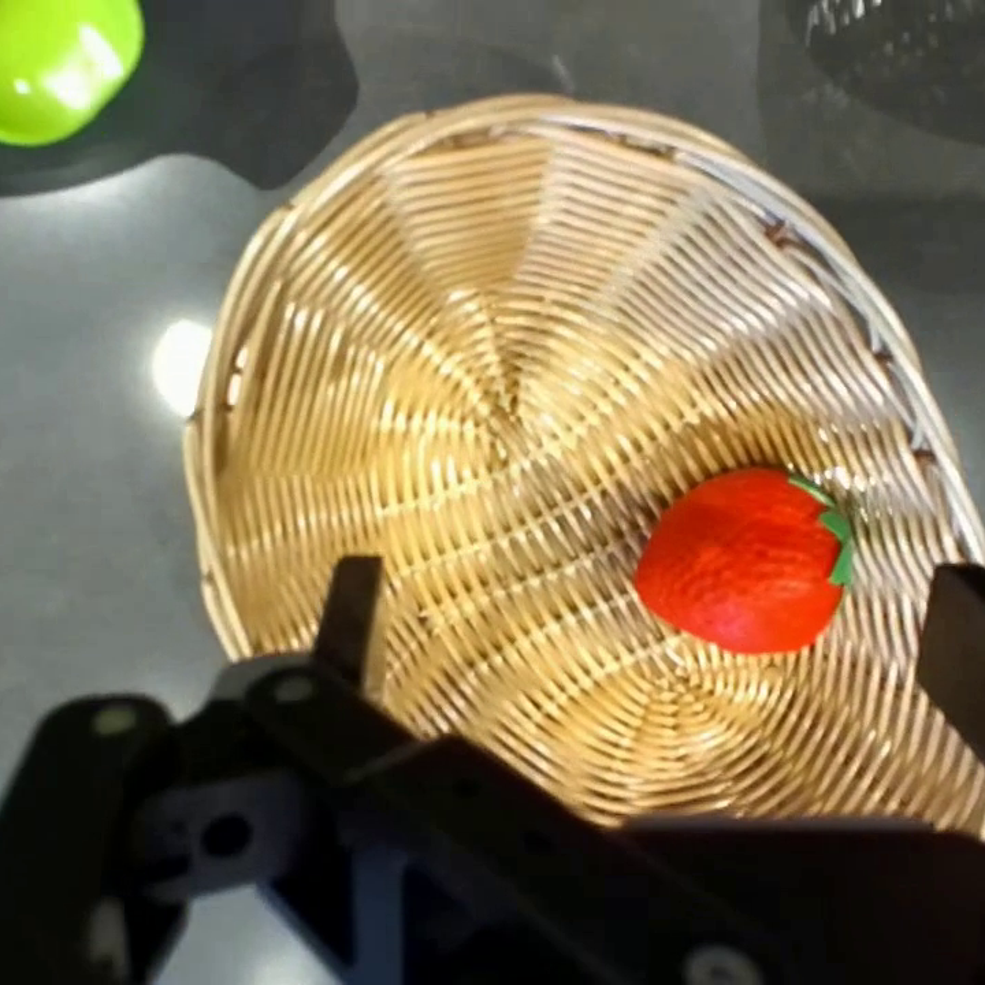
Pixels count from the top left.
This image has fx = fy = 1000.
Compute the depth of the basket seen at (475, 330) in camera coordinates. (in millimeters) 250 millimeters
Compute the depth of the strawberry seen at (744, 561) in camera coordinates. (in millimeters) 229 millimeters
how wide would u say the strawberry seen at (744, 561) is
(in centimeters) 4.5 centimeters
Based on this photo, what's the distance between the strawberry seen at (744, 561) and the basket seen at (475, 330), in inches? 3.4 inches
